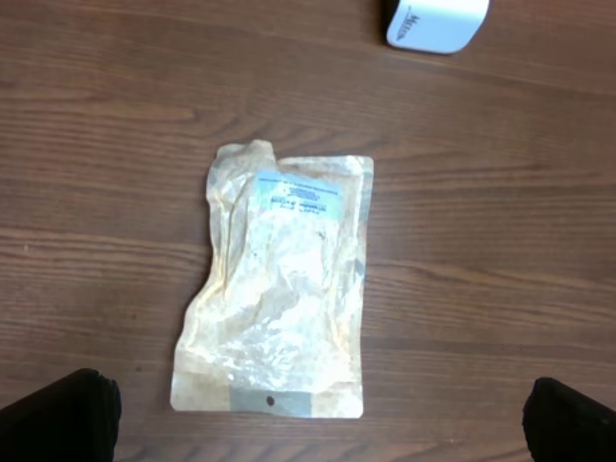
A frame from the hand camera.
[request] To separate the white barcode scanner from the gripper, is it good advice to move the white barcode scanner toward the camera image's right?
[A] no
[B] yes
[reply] B
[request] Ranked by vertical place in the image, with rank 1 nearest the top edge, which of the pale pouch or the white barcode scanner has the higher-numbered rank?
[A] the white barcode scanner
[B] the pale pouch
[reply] B
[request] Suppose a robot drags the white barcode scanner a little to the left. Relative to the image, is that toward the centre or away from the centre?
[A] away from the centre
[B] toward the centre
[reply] B
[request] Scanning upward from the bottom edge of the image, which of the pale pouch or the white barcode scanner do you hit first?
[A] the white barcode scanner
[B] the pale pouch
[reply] B
